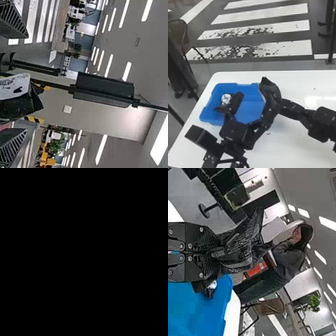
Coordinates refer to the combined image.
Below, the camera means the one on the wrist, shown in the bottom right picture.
**How far is the point at (268, 197) from me, looking through this camera? Roughly is fine. Answer in a sentence.**
The picture puts the point at (268, 197) at a depth of 22 feet.

**Which of the point at (314, 308) and the point at (180, 304) is at the greater distance from the camera? Answer in a sentence.**
Between the point at (314, 308) and the point at (180, 304), the more distant from the lens is the point at (314, 308).

**Depth comparison between the point at (198, 309) and the point at (320, 211): which is farther? Answer in a sentence.**
Given the point at (198, 309) and the point at (320, 211), the farther one from the lens is the point at (320, 211).

**camera to the point at (335, 222) distance pls
Roughly is fine. Answer in a sentence.**
Along the camera's viewing axis, the point at (335, 222) is 13 feet out.

**In this picture, how far from the camera is the point at (197, 215)? Roughly is fine. Answer in a sentence.**
The point at (197, 215) appears at a camera distance of 9 feet.

